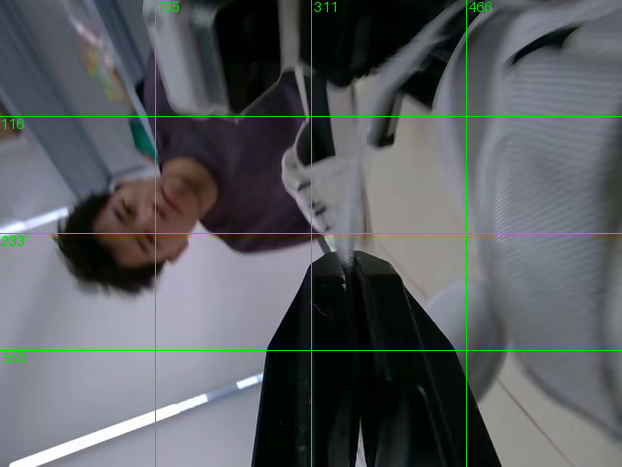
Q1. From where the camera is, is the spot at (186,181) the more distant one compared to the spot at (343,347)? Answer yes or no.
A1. Yes

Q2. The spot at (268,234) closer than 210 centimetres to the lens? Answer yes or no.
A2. Yes

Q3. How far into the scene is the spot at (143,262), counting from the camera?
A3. 80.8 centimetres

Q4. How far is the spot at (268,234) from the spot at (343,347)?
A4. 86.0 centimetres

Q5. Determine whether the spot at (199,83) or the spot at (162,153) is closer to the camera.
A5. The spot at (199,83)

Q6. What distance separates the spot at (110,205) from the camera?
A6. 78.1 centimetres

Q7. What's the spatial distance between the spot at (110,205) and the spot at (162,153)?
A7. 15.7 centimetres

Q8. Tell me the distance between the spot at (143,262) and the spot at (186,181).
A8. 19.5 centimetres

